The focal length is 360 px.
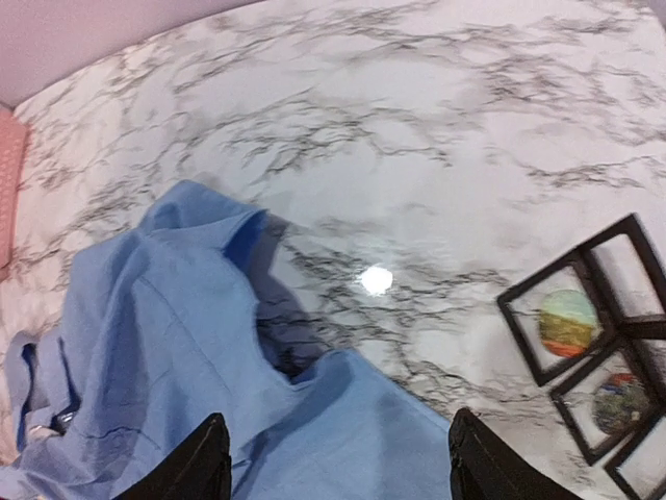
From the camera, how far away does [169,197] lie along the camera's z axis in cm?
27.1

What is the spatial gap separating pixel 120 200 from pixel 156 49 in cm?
21.6

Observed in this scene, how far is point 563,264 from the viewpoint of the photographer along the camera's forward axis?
208 millimetres

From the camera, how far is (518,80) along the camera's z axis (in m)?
0.244

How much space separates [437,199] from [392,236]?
0.139 feet

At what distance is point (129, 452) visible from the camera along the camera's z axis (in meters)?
0.258

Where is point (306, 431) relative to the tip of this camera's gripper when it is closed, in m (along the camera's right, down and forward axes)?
(-0.022, 0.080, 0.141)

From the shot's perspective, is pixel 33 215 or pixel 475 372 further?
pixel 33 215

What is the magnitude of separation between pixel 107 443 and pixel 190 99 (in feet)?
1.137

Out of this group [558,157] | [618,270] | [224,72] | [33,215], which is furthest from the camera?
[33,215]

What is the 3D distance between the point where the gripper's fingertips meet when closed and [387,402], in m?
0.147

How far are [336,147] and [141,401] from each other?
276 millimetres

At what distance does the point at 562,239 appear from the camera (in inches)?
8.49

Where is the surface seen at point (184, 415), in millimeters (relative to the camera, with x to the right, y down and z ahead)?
(-119, 132, 245)

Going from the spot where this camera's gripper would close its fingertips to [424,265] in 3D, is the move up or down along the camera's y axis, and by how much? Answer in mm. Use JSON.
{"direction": "up", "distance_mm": 41}

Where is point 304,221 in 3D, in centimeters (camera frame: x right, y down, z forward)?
(-2.3, -2.1, 27.1)

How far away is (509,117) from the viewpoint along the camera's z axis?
242 millimetres

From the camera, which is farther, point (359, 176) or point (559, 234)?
point (359, 176)

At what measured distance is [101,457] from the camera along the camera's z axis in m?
0.228

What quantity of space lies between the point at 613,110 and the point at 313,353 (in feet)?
1.028

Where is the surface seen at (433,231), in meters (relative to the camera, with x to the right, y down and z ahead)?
(0.069, -0.012, 0.243)

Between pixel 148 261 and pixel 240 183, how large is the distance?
105mm

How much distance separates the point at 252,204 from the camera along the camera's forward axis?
0.287 metres

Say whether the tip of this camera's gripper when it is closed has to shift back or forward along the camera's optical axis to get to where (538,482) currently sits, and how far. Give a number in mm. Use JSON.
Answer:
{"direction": "back", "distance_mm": 41}

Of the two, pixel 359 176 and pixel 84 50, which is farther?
pixel 84 50

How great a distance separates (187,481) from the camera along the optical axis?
0.063 m

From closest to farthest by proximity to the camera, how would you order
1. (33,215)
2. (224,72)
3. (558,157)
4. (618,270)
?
1. (618,270)
2. (558,157)
3. (224,72)
4. (33,215)
